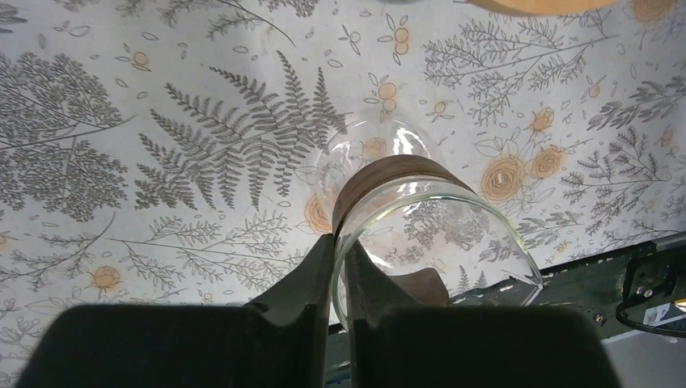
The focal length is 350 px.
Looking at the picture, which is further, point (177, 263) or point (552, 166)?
point (552, 166)

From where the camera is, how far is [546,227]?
32.2 centimetres

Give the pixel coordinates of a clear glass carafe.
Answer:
[429, 219]

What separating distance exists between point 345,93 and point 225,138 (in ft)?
0.286

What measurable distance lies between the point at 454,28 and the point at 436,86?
3.9 cm

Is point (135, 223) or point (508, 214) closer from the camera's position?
point (135, 223)

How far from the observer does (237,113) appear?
22.9cm

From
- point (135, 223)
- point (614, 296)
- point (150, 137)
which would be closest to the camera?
point (150, 137)

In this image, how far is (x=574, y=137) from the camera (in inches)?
11.35

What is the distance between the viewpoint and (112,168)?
0.227m

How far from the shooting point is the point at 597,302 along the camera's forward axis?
37.7cm

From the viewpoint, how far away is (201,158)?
0.235 metres

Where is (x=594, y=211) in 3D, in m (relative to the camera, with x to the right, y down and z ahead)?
(0.236, 0.013, 0.326)

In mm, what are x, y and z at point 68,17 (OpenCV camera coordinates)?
(-153, -100, 191)

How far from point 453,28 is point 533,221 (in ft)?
0.612

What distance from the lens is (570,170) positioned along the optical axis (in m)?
0.301

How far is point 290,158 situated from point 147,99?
0.096m

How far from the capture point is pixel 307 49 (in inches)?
8.73
